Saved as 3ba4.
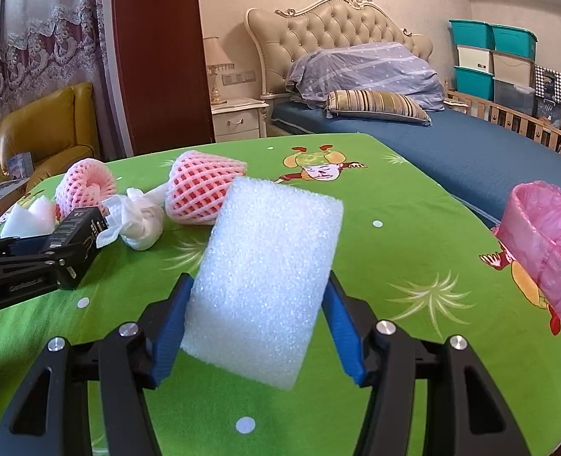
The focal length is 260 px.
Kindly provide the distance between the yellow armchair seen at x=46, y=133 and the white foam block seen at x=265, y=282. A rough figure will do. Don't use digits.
One hundred seventy-nine centimetres

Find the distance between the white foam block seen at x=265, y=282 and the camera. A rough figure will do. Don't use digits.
Ten centimetres

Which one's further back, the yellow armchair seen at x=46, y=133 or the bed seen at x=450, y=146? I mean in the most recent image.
The yellow armchair

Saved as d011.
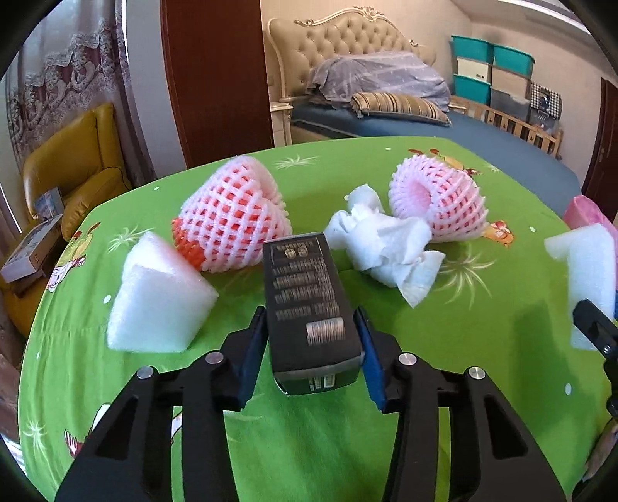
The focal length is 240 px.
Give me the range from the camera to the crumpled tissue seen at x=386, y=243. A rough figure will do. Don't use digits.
Fourteen centimetres

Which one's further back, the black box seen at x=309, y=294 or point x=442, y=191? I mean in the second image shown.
Point x=442, y=191

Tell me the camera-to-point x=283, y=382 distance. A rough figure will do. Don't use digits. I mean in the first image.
Nine centimetres

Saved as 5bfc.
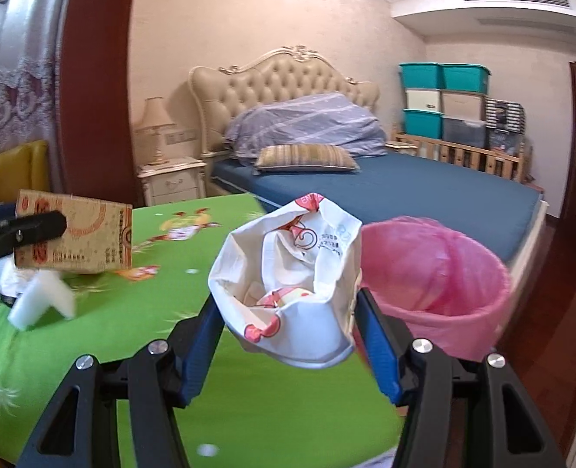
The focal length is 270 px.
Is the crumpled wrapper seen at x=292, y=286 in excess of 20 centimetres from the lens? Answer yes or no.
No

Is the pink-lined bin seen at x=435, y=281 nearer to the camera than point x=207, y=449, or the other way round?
Point x=207, y=449

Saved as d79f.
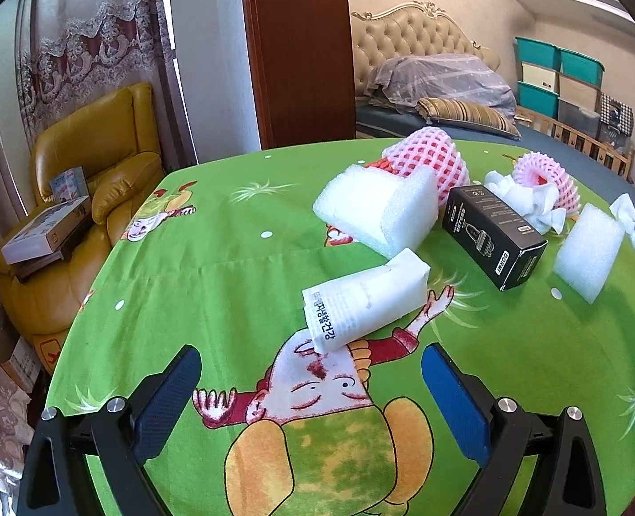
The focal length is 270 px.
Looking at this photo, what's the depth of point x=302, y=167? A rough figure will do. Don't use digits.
Thirty-seven centimetres

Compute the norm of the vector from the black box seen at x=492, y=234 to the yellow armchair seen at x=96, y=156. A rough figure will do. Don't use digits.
One hundred fifty-eight centimetres

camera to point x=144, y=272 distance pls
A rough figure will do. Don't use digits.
Twenty-two centimetres

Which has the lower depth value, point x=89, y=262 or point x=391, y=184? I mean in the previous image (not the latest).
Point x=89, y=262

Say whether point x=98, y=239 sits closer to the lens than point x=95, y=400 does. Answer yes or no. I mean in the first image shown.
No

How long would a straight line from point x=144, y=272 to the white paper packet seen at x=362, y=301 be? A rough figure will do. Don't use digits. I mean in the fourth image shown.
Twenty centimetres

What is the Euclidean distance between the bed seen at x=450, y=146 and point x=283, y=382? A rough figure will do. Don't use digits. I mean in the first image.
One hundred eleven centimetres

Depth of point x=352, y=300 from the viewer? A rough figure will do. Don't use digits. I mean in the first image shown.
Nine centimetres

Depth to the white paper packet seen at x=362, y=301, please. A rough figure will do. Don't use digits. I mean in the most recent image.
Fourteen centimetres

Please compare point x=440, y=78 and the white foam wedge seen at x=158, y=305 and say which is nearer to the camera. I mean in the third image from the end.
The white foam wedge seen at x=158, y=305

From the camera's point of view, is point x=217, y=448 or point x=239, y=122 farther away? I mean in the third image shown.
Point x=239, y=122

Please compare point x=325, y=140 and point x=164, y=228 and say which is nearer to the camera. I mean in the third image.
Point x=164, y=228

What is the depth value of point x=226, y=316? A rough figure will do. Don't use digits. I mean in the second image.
Sixteen centimetres

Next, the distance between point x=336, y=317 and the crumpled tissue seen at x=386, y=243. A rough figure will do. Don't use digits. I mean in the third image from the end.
Six centimetres

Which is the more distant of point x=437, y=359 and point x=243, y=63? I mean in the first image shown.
Point x=243, y=63

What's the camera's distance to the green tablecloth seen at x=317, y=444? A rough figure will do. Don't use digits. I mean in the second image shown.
Ten centimetres

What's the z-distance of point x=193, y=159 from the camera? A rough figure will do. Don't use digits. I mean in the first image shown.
Twenty-three centimetres

